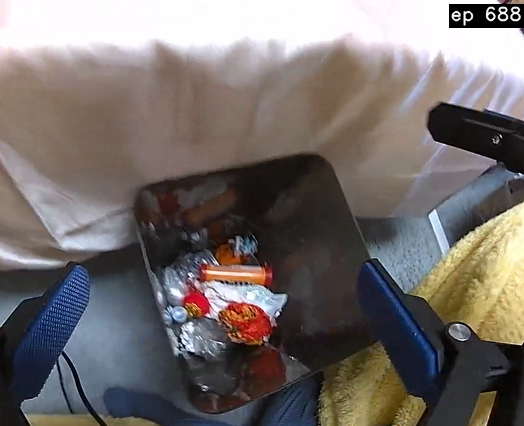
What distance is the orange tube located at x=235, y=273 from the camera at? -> 45.3 cm
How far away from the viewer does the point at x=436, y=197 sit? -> 45.4 cm
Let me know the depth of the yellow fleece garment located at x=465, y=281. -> 28.7 cm
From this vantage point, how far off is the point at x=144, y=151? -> 20.3 cm
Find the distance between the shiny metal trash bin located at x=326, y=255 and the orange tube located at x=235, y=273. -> 14.8 cm
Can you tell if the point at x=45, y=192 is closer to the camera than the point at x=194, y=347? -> yes
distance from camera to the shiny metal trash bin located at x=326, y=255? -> 35.9 cm
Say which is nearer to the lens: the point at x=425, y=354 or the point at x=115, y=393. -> the point at x=425, y=354
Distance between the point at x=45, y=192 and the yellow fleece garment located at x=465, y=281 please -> 38.6 cm
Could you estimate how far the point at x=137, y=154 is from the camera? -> 20.4 cm
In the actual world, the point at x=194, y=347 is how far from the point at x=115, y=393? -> 13.4 cm
